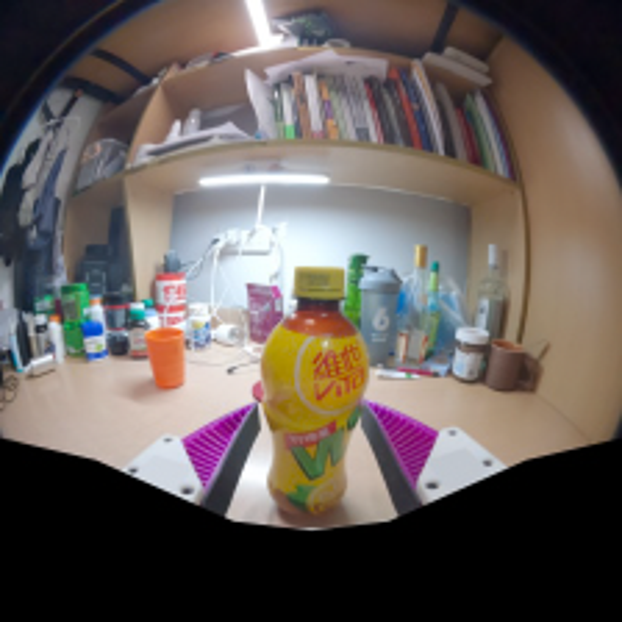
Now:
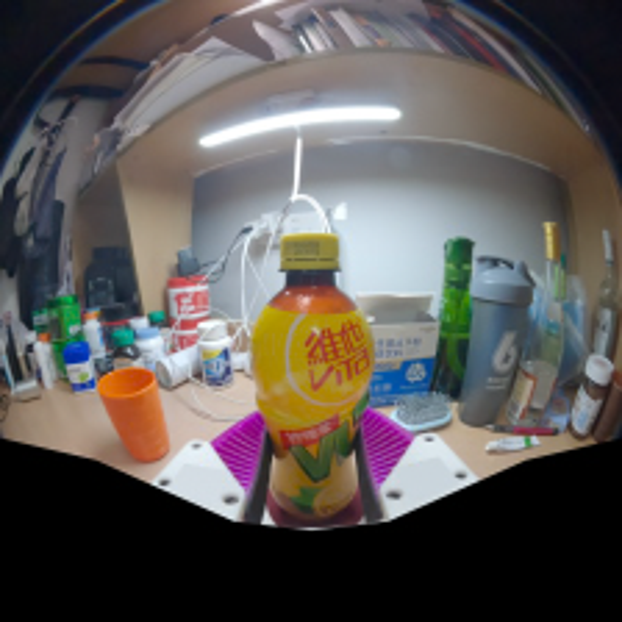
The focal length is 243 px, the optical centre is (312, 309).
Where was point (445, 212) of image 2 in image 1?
[358, 233]
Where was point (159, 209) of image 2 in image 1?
[151, 219]
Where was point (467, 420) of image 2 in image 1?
hidden
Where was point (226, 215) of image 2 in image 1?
[197, 226]
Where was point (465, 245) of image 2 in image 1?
[361, 259]
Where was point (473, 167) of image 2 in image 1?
[386, 199]
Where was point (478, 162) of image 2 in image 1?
[392, 195]
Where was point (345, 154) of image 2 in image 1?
[291, 187]
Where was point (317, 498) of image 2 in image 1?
moved
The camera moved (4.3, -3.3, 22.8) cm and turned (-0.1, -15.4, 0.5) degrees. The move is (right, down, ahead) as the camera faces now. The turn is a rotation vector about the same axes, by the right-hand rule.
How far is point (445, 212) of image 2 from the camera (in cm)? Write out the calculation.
Same point in image 1: (358, 233)
Lens distortion: too large to triangulate
Depth by eye ~ 44.2 cm
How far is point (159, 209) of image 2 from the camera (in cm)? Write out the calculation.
Same point in image 1: (151, 219)
Lens distortion: too large to triangulate
Depth by eye ~ 45.3 cm
